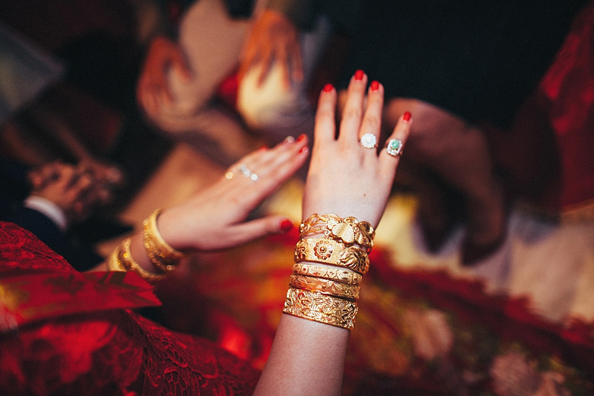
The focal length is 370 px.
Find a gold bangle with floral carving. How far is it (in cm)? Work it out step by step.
Pixel: (332, 253)
Endpoints: (295, 246), (369, 261)
Size in the image = √((369 − 295)² + (261 − 246)²) = 76 px
Real size ≈ 6.5 cm
Depth = focal length × real size ÷ size in the image = 370 × 6.5 ÷ 76 = 31.6 cm
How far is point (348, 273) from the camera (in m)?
0.316
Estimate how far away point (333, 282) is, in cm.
31.2
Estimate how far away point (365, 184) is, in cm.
34.3
